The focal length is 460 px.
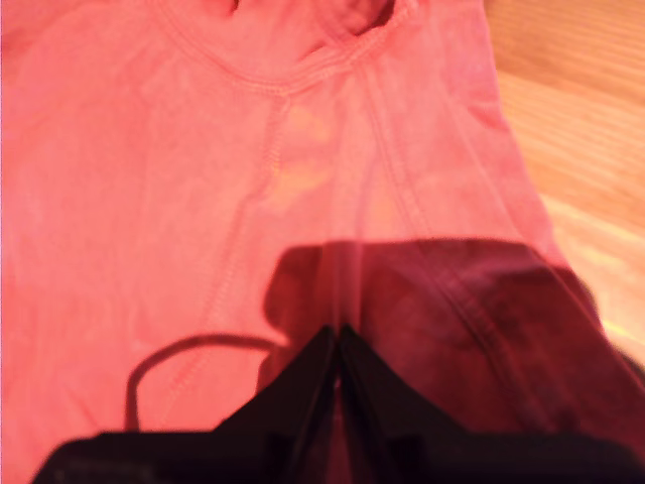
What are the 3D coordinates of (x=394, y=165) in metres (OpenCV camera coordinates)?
(0.021, -0.024, 0.142)

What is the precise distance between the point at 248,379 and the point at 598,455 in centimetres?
10.8

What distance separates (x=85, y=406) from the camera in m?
0.16

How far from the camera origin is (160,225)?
0.547ft

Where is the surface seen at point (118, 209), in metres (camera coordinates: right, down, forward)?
(-0.079, -0.012, 0.173)

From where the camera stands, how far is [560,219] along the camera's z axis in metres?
0.13

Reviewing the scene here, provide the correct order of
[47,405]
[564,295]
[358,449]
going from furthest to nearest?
[47,405] → [564,295] → [358,449]

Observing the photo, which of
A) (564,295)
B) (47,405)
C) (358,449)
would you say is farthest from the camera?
(47,405)

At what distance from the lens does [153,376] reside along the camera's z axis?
15.3 centimetres

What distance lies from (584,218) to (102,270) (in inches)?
6.28

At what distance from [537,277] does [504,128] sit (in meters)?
0.05

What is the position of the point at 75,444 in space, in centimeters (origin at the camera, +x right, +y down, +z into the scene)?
(-3.1, 2.5, 5.6)

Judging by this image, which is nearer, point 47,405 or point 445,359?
point 445,359

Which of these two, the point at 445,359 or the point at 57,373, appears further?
the point at 57,373

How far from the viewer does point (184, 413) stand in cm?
14.9

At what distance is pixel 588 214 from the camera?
0.13 metres

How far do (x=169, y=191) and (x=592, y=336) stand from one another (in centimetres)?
14.3

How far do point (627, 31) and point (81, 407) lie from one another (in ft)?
0.69

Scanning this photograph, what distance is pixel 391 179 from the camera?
0.465ft

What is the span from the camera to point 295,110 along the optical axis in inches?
6.33

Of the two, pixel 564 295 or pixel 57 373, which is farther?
pixel 57 373

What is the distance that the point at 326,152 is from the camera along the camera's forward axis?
15.2 cm
